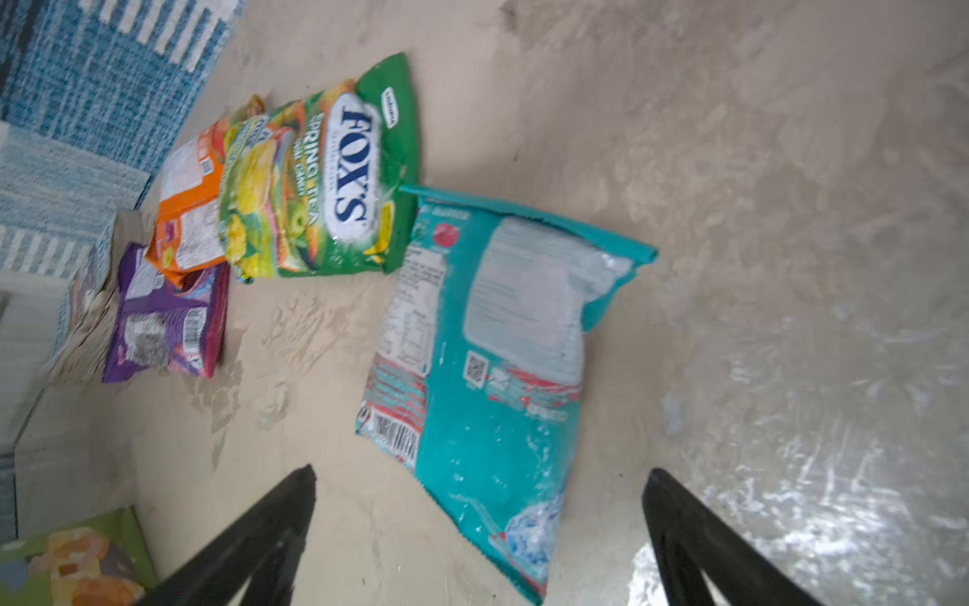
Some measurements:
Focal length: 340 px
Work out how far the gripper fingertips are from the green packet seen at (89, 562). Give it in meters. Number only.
0.445
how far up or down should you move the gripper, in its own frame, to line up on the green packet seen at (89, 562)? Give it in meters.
down: 0.249
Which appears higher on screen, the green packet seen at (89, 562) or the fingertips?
the fingertips
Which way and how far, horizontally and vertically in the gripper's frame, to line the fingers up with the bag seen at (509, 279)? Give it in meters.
right: 0.014 and up: 0.032
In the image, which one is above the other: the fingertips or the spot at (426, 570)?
the fingertips
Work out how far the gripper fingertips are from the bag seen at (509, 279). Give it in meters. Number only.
0.073
